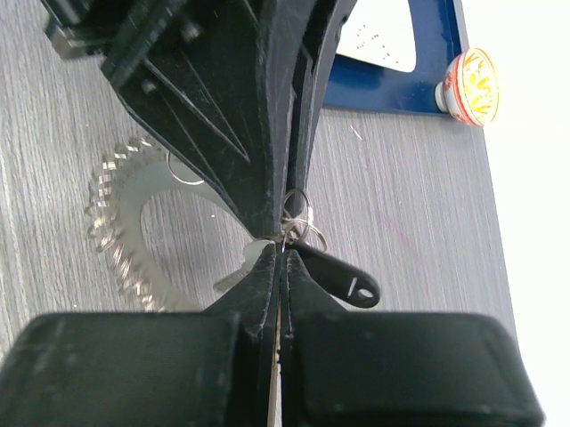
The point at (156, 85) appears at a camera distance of 0.119 m.
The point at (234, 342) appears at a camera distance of 0.037 m.
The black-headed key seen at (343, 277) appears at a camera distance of 0.138 m.
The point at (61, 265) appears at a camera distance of 0.241 m.
